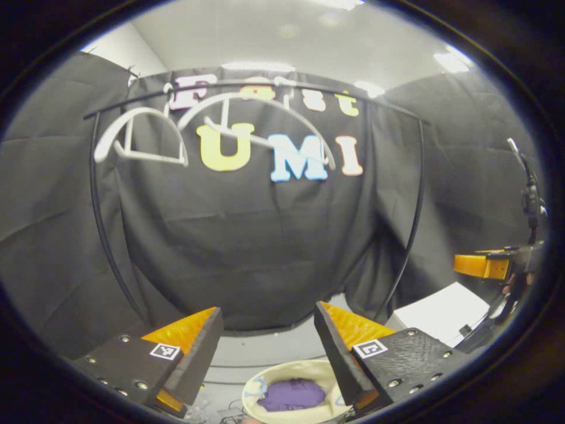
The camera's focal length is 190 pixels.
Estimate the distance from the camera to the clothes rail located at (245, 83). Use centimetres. 28.3
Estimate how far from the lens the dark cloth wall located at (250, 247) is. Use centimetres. 97.9
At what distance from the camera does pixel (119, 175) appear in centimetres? 69.8
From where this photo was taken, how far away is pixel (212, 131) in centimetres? 92.2
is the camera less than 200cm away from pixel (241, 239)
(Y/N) Y
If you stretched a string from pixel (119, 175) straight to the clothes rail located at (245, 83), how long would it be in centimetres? 89.2
